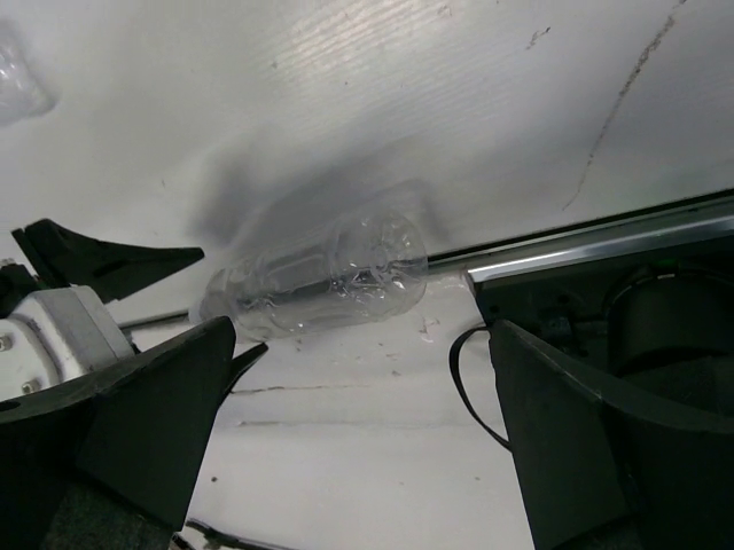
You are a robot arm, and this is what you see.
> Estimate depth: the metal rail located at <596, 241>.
Approximately 9.0 inches.
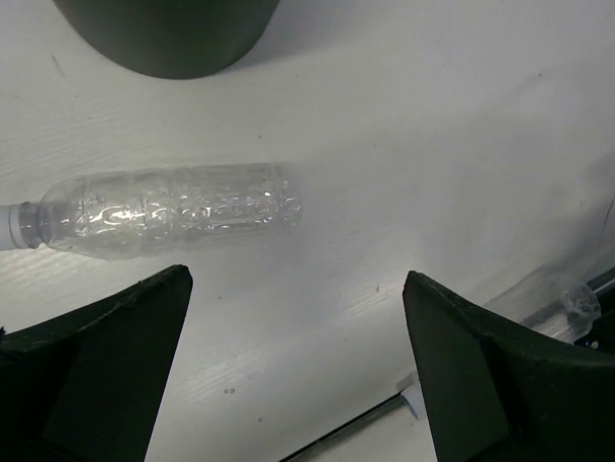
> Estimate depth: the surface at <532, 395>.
Approximately 2.5 inches.
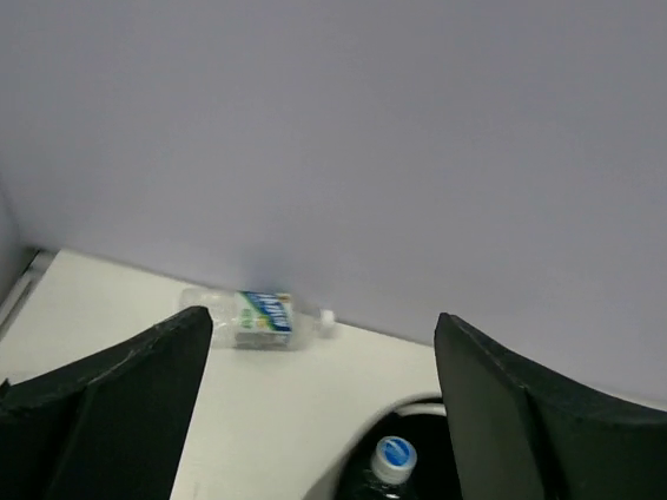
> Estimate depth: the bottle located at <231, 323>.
Approximately 22.5 inches.
